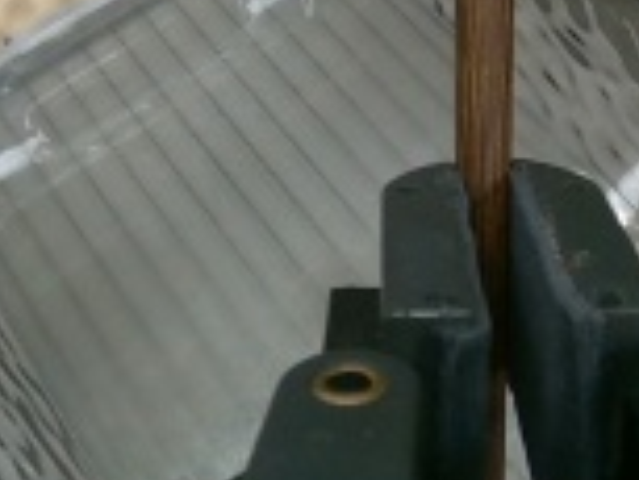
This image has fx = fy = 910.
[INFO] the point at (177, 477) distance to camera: 0.226 metres
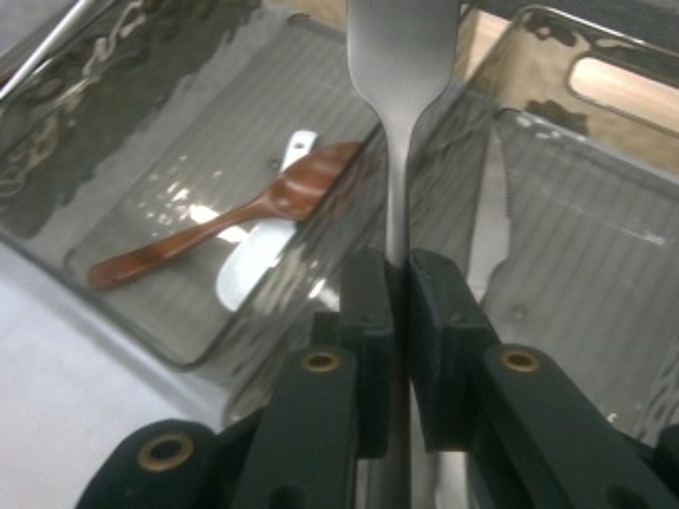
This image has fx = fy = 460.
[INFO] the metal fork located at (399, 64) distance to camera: 0.122 metres
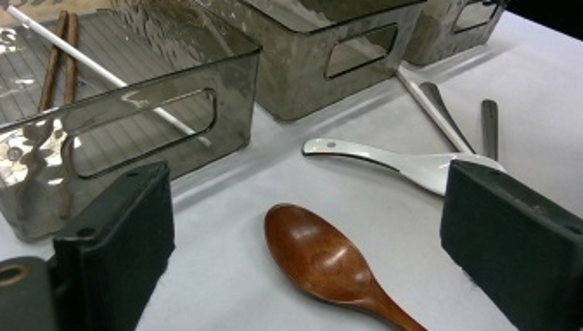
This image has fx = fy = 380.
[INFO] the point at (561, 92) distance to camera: 0.396 metres
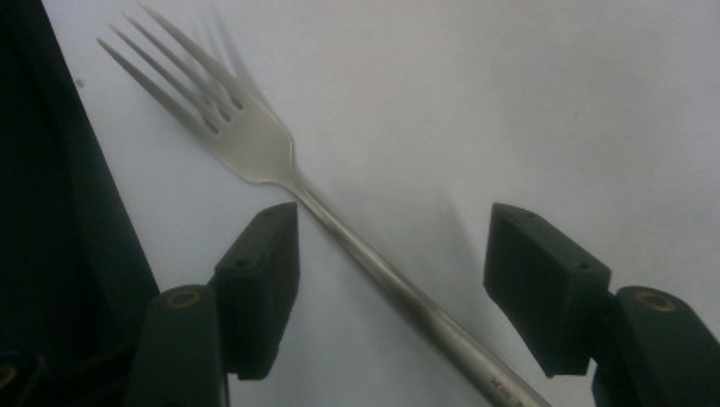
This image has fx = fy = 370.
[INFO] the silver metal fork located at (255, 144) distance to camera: 0.128 metres
